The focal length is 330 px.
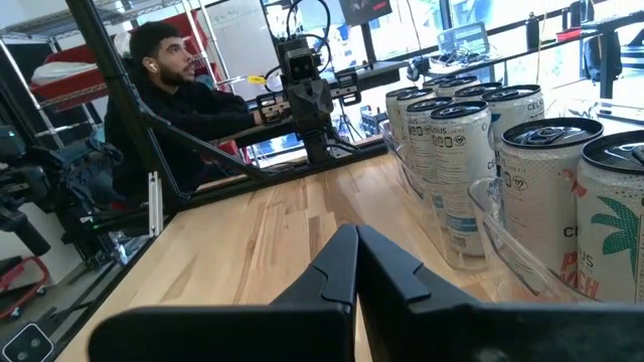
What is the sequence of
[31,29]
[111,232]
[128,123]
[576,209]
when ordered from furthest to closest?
[31,29] → [111,232] → [128,123] → [576,209]

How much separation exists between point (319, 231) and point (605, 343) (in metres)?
0.45

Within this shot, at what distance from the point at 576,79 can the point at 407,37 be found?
1.83 metres

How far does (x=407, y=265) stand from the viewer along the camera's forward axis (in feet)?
0.24

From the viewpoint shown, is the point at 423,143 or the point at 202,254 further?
the point at 202,254

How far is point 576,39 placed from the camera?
2558 mm

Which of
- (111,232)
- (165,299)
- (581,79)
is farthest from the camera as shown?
(581,79)

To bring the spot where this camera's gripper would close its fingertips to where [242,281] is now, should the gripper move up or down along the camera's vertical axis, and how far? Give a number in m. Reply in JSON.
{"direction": "down", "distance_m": 0.108}

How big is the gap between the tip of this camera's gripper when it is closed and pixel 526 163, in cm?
14.4

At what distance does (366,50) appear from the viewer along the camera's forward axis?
159.7cm

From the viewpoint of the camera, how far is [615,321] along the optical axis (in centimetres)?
3.4

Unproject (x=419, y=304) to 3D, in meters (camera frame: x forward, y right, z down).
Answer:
(0.058, 0.016, 0.022)

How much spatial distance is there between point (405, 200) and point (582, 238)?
0.32 meters

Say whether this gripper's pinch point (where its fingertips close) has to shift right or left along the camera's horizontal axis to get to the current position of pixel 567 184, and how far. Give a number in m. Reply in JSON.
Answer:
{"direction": "right", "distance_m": 0.128}

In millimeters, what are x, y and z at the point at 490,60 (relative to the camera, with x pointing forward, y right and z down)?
(2574, 1299, -960)

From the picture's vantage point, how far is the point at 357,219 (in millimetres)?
480

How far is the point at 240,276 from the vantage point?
0.42 m

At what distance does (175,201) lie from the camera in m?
0.75

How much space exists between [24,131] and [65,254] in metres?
0.95

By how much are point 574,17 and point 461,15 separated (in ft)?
3.13

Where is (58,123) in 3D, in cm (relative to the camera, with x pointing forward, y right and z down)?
(224.5, -187.0, -40.6)

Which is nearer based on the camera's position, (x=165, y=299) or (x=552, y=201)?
(x=552, y=201)

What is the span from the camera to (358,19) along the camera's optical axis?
4.514 ft

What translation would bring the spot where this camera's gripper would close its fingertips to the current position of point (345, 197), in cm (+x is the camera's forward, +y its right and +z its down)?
(45.2, 2.1, 0.9)

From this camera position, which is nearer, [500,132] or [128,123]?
[500,132]

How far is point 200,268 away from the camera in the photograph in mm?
468

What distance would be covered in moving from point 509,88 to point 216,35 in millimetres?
2889
